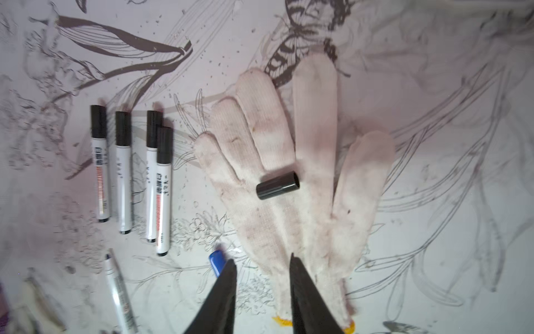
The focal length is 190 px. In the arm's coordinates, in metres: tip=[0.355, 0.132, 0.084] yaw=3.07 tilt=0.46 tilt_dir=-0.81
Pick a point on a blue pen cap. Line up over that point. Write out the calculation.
Blue pen cap: at (217, 260)
Going straight down, the gripper lands at: (291, 215)
Error right in the image ≈ -0.076 m
Error up in the image ≈ -0.060 m
Image right, in the arm's axes = (cos(yaw), sin(yaw)) = (cos(3.07), sin(3.07)) = (-0.997, 0.072)
Image up, in the arm's axes = (-sin(yaw), cos(yaw)) = (-0.072, -0.997)
Move = error right × image right + error up × image up = -0.076 × (-0.997, 0.072) + (-0.060) × (-0.072, -0.997) = (0.080, 0.054) m
Target = tip + move = (0.355, 0.132) + (0.080, 0.054) = (0.435, 0.186) m
Distance to move = √(0.080² + 0.054²) = 0.097 m
Lined up before the move (within 0.02 m)? 0.097 ≥ 0.02, so no
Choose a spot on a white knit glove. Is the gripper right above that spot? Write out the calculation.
White knit glove: at (312, 224)
Going straight down, the gripper lands at: (291, 215)
Error right in the image ≈ 0.018 m
Error up in the image ≈ -0.005 m
Image right, in the arm's axes = (cos(yaw), sin(yaw)) = (cos(3.07), sin(3.07)) = (-0.997, 0.072)
Image up, in the arm's axes = (-sin(yaw), cos(yaw)) = (-0.072, -0.997)
Move = error right × image right + error up × image up = 0.018 × (-0.997, 0.072) + (-0.005) × (-0.072, -0.997) = (-0.018, 0.006) m
Target = tip + move = (0.355, 0.132) + (-0.018, 0.006) = (0.337, 0.138) m
Distance to move = √((-0.018)² + 0.006²) = 0.019 m
Lined up (within 0.02 m)? 0.019 < 0.02, so yes
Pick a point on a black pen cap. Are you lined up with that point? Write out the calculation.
Black pen cap: at (164, 131)
Going straight down, the gripper lands at: (291, 215)
Error right in the image ≈ -0.127 m
Error up in the image ≈ 0.064 m
Image right, in the arm's axes = (cos(yaw), sin(yaw)) = (cos(3.07), sin(3.07)) = (-0.997, 0.072)
Image up, in the arm's axes = (-sin(yaw), cos(yaw)) = (-0.072, -0.997)
Move = error right × image right + error up × image up = -0.127 × (-0.997, 0.072) + 0.064 × (-0.072, -0.997) = (0.122, -0.073) m
Target = tip + move = (0.355, 0.132) + (0.122, -0.073) = (0.477, 0.059) m
Distance to move = √(0.122² + (-0.073)²) = 0.142 m
Lined up (within 0.02 m)? 0.142 ≥ 0.02, so no
